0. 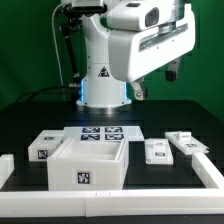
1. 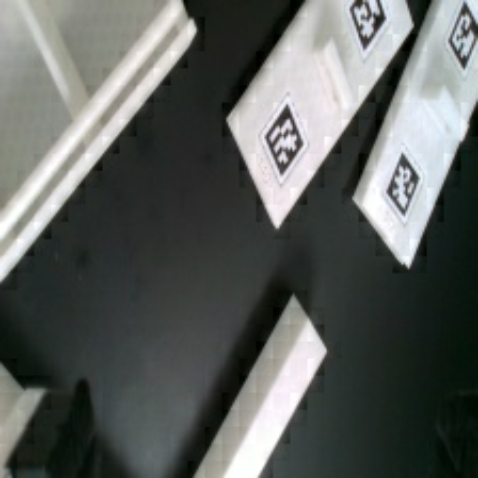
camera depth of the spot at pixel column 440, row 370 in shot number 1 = 11.7 inches.
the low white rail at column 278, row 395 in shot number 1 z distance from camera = 9.0 inches.
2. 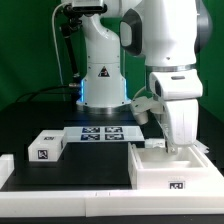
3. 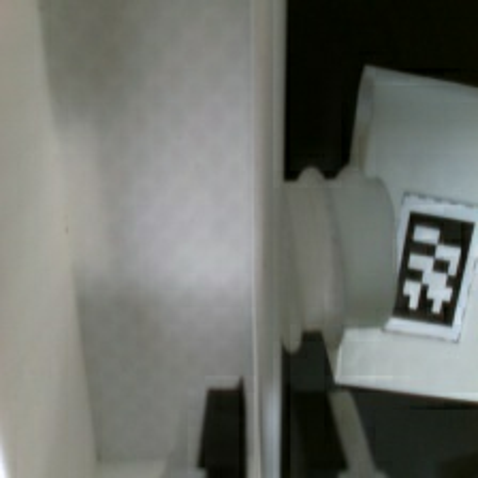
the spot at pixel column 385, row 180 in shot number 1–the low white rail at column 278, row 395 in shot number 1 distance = 4.6 inches.
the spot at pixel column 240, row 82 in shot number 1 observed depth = 9.0 inches.
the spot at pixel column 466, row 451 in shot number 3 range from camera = 5.2 inches.
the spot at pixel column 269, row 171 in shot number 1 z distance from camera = 9.0 inches.
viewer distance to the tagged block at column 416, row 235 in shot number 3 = 3.8 inches.
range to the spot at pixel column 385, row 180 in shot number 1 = 9.7 inches.
